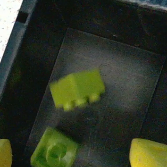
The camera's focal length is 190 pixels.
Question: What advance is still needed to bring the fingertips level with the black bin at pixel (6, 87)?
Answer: 3.3 centimeters

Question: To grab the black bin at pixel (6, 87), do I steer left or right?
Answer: Left

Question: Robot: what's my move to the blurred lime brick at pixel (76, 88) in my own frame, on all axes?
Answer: Right 0.5 centimeters / up 0.0 centimeters / forward 6.2 centimeters

